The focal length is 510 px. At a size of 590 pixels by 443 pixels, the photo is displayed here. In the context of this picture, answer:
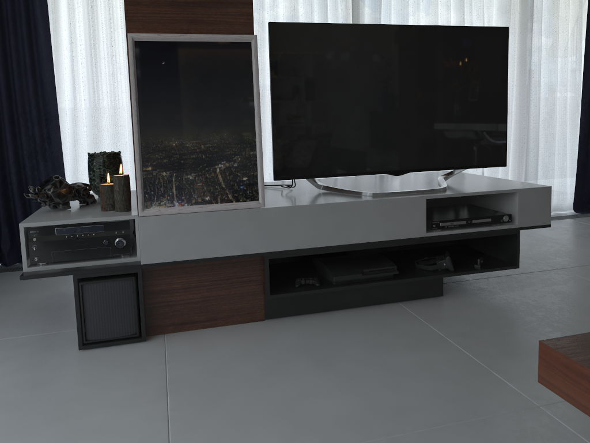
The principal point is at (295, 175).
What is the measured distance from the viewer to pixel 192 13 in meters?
2.00

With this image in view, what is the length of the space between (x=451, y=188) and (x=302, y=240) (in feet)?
2.76

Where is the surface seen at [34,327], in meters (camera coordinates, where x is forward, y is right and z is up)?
(2.20, -1.13, -0.66)

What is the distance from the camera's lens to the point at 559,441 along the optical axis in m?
1.34

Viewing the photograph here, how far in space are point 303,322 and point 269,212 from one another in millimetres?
501

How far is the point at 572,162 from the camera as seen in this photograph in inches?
172

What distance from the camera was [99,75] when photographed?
3326 millimetres

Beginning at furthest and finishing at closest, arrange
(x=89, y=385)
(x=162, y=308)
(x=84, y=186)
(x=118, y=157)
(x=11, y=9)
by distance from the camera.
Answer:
(x=11, y=9) > (x=118, y=157) > (x=84, y=186) > (x=162, y=308) > (x=89, y=385)

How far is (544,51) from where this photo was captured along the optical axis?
13.8 ft

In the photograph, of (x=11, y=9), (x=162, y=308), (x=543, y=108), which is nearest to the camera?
(x=162, y=308)

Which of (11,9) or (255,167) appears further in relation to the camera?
(11,9)

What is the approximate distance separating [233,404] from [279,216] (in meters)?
0.78

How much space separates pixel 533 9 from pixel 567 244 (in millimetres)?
1928

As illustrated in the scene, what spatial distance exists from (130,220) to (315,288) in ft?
2.76

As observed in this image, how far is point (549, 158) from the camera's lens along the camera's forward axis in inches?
168

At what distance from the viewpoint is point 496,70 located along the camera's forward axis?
256cm

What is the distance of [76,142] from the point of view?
3.32 m

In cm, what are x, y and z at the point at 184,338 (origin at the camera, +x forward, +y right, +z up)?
(205, -45, -65)

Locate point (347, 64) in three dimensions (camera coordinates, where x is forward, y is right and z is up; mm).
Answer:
(2346, 243, 514)

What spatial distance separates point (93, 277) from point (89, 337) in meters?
0.23

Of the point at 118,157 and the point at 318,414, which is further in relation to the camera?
the point at 118,157

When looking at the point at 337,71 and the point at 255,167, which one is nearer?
the point at 255,167

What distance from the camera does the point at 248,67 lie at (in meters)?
2.07
